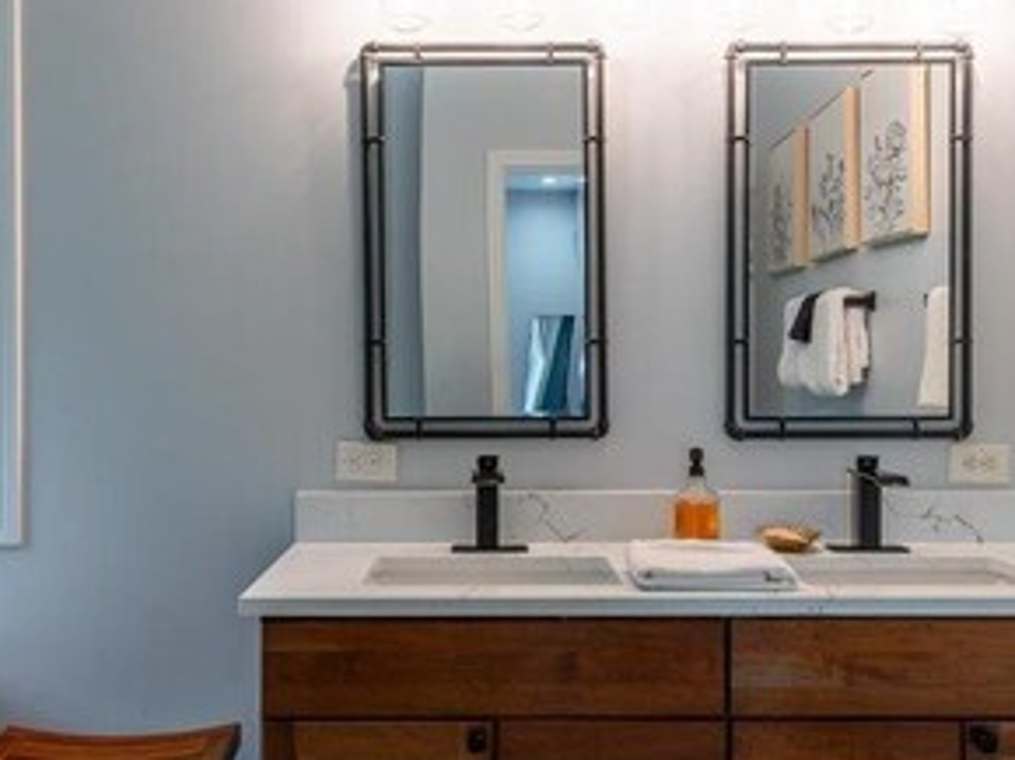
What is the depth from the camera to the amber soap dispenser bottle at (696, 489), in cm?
227.3
